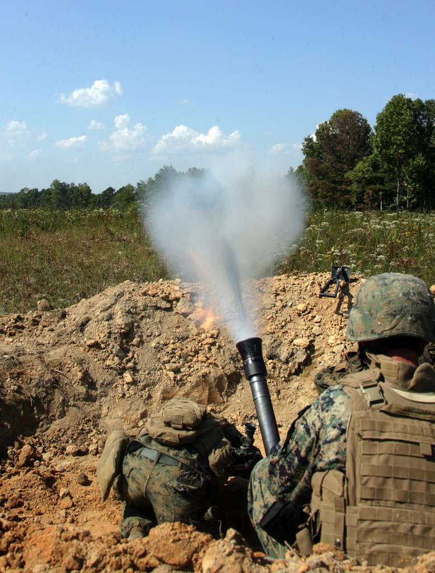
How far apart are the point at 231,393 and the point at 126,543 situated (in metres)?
3.35

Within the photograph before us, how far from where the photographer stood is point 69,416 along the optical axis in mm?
5531

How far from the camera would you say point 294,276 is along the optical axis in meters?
7.35

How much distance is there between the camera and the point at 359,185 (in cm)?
2895

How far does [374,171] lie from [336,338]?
1015 inches

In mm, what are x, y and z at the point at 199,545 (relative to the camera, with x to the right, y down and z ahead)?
(-95, 1397, 2850)

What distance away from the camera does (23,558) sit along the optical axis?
2908mm

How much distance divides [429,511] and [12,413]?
4186 mm

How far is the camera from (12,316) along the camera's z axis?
7000 millimetres

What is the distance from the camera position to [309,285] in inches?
273

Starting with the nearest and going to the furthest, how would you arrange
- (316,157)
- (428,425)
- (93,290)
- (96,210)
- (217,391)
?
(428,425) → (217,391) → (93,290) → (96,210) → (316,157)

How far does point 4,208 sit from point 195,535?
12.2m

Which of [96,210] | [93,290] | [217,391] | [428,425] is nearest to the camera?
[428,425]

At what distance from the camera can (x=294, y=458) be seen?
2686mm

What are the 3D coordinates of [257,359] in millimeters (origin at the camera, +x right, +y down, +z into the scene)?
(299, 546, 3957)

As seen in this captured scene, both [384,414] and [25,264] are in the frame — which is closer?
[384,414]

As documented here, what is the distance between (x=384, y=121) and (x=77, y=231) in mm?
19444

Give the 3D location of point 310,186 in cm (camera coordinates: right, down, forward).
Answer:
(502, -544, 2869)

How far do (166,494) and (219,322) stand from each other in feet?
10.5

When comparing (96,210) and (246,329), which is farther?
(96,210)

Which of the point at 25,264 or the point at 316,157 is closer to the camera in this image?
the point at 25,264

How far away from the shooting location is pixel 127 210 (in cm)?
1237

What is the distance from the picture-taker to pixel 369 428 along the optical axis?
2.35m
